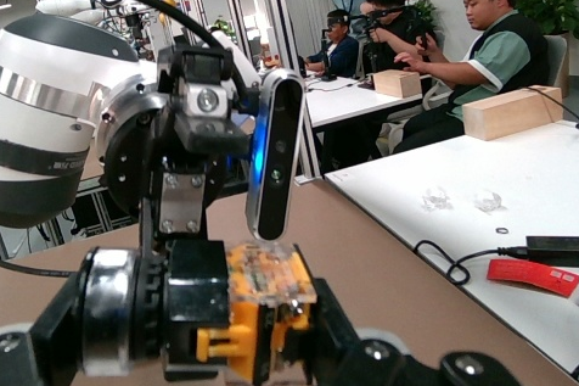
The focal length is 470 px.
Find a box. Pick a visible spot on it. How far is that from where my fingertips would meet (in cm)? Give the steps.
Where the fingertips would meet: at (203, 296), depth ≈ 16.4 cm
Box: at (507, 113), depth ≈ 130.3 cm
Ahead = object depth - fingertip depth = 130.3 - 16.4 = 113.9 cm
Right of the fingertips ≈ 77.4 cm
Down from the fingertips ≈ -9.1 cm
Straight-line distance = sqrt(ahead^2 + right^2 + down^2) = sqrt(113.9^2 + 77.4^2 + (-9.1)^2) = 138.0 cm
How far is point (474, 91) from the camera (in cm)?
207.5
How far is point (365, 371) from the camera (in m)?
0.103
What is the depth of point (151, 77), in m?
0.296
